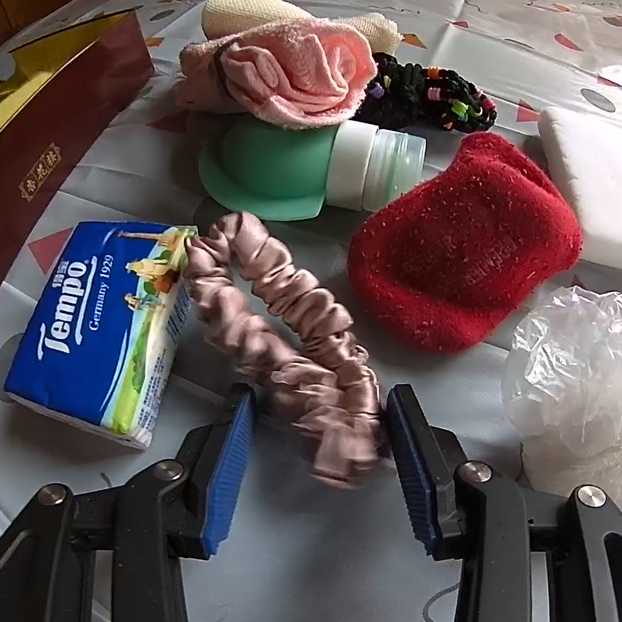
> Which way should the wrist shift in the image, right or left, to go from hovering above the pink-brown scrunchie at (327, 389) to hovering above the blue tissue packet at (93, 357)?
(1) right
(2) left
2
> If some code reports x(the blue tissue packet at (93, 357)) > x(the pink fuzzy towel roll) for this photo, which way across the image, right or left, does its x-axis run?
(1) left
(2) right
1
